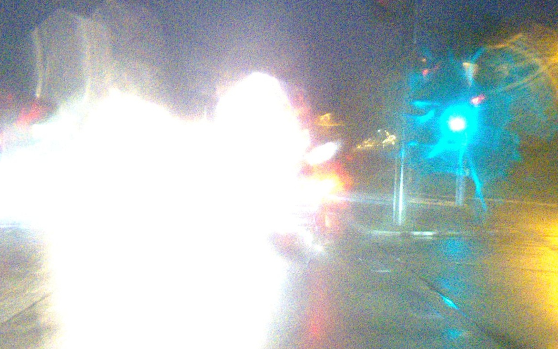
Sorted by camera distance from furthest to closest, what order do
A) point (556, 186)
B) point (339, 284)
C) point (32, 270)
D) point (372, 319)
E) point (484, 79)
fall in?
point (556, 186), point (484, 79), point (32, 270), point (339, 284), point (372, 319)

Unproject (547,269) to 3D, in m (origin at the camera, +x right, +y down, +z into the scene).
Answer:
(3.70, 1.25, 10.62)

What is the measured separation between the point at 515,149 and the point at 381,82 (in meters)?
22.6

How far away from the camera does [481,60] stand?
24.7 metres

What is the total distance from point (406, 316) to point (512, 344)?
1192 mm

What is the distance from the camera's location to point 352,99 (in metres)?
65.4

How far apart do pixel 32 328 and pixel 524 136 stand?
117 feet

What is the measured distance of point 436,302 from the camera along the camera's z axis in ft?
26.3

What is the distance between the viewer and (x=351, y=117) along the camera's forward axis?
65.5 metres

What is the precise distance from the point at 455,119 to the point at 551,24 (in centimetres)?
1903

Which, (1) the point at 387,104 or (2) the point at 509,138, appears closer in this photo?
(1) the point at 387,104

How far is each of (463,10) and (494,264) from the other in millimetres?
15203

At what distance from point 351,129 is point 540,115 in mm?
25922

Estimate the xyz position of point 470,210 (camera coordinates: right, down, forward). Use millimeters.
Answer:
(5793, 1022, 23288)

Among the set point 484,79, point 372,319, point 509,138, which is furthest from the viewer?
point 509,138

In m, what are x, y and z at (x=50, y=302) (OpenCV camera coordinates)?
(-2.39, 1.28, 8.11)

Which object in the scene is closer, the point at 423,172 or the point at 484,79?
the point at 484,79

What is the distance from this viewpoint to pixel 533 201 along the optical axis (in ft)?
91.6

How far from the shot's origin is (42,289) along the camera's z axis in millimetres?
8771

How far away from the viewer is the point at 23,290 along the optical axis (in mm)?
8690

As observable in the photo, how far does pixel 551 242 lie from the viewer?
46.4 ft

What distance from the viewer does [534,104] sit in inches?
1633

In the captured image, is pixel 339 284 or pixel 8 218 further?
pixel 8 218
